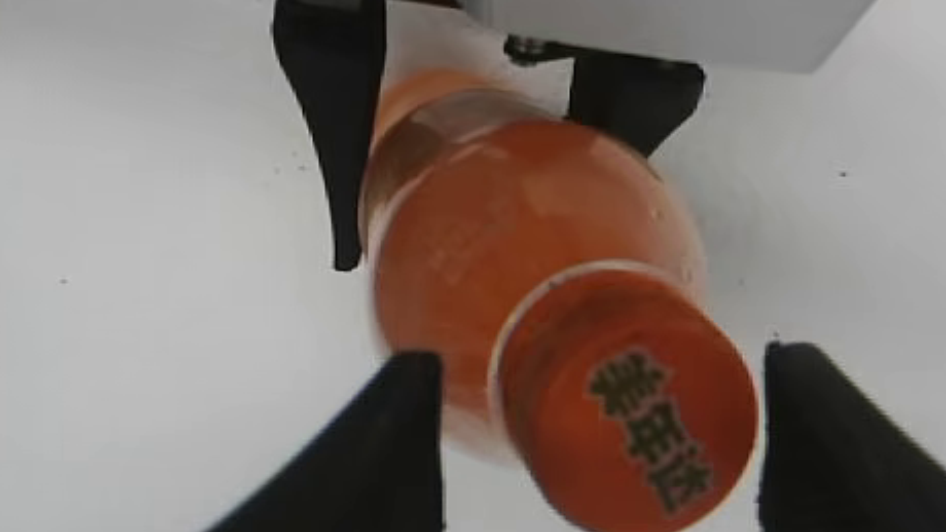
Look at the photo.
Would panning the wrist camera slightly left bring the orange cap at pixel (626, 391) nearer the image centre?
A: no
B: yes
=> A
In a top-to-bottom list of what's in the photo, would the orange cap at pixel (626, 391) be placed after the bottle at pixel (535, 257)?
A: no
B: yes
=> B
